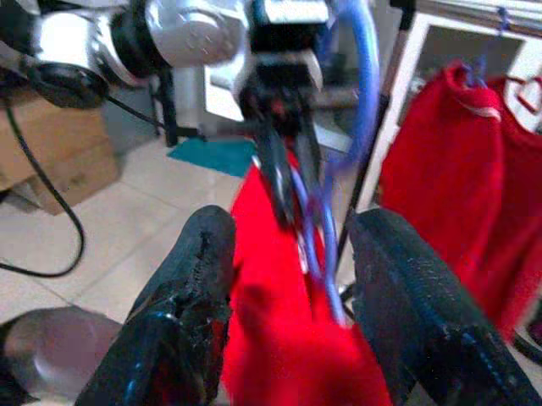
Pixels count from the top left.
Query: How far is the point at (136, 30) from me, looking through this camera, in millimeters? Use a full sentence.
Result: From the lens, the point at (136, 30) is about 267 millimetres away.
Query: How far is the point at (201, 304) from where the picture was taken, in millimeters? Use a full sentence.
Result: The range from the camera to the point at (201, 304) is 64 millimetres.
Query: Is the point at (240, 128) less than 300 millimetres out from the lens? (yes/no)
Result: yes
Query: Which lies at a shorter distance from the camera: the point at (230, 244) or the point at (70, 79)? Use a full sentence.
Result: Between the point at (230, 244) and the point at (70, 79), the lens is nearest to the point at (230, 244).
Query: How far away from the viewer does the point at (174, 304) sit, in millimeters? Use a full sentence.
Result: The distance from the camera to the point at (174, 304) is 61 millimetres.
